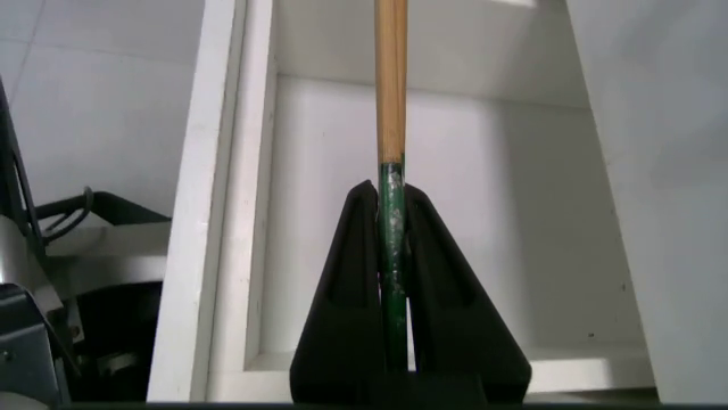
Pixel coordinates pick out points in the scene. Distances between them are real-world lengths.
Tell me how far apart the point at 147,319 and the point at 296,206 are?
30.5 centimetres

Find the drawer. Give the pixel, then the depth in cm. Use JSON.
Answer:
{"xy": [222, 171], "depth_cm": 22.0}

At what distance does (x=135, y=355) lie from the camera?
0.491 m

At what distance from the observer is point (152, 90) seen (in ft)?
2.669

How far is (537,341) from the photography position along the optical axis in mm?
379

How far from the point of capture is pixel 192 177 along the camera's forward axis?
0.196 meters

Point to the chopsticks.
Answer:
(390,79)

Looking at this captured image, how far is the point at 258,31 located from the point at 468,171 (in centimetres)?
26.4

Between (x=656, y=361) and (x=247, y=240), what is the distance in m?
0.241

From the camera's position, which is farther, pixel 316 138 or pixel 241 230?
pixel 316 138

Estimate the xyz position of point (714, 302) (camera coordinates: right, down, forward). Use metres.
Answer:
(0.168, 0.047, 0.173)

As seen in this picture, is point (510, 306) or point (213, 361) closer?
point (213, 361)

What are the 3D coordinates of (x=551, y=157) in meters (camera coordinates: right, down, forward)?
(0.230, -0.055, 0.444)

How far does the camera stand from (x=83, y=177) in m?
0.746

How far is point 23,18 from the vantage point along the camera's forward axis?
2.744 feet

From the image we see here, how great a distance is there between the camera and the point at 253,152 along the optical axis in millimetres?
250

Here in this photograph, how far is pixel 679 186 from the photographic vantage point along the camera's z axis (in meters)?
0.191

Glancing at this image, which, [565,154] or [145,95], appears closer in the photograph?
[565,154]

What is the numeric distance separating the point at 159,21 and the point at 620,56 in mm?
958
